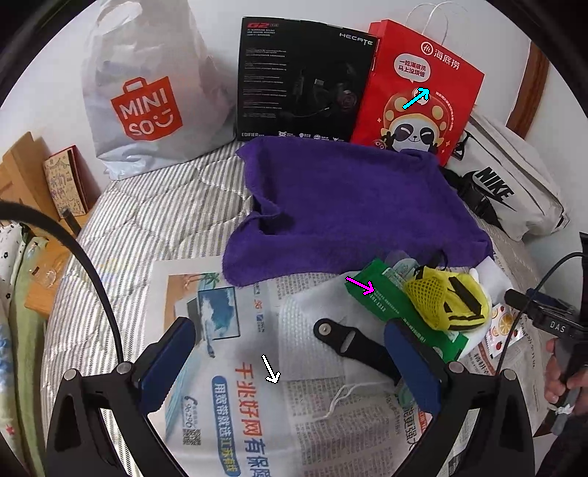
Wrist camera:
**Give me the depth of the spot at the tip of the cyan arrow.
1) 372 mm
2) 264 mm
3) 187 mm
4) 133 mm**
2)

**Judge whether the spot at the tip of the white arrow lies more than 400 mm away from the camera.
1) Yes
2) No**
2)

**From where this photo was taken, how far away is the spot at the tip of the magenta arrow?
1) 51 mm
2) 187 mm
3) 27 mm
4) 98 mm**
2)

